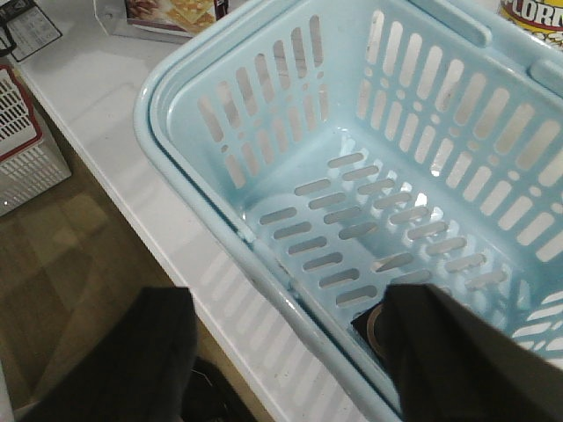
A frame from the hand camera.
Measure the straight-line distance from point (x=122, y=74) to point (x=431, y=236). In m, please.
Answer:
0.419
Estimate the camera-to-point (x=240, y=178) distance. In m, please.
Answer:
0.420
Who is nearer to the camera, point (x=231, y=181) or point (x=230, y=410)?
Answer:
point (x=231, y=181)
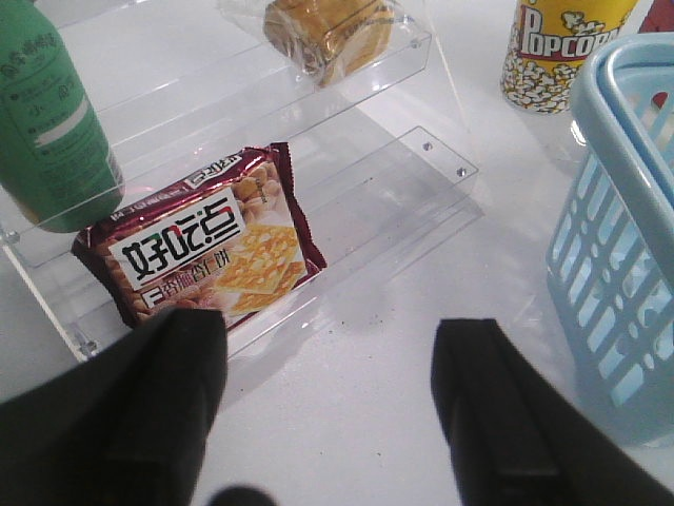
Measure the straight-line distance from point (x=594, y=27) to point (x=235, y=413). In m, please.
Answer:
0.446
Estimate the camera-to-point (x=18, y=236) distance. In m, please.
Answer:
0.311
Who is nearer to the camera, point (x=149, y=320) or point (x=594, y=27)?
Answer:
point (x=149, y=320)
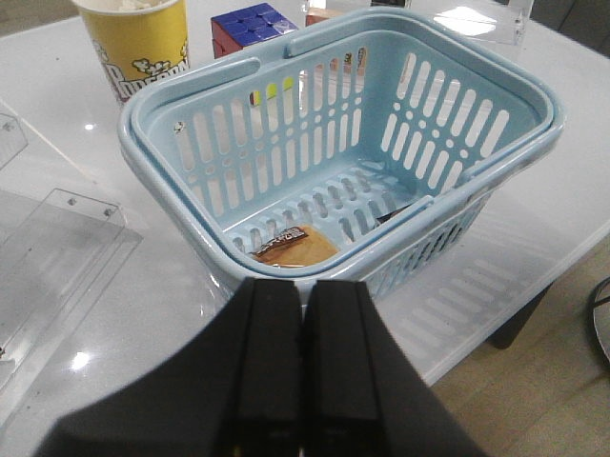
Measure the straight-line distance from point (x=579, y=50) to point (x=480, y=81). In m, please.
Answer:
0.490
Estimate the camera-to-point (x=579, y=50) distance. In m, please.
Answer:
0.786
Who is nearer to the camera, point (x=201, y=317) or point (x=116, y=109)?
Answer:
point (x=201, y=317)
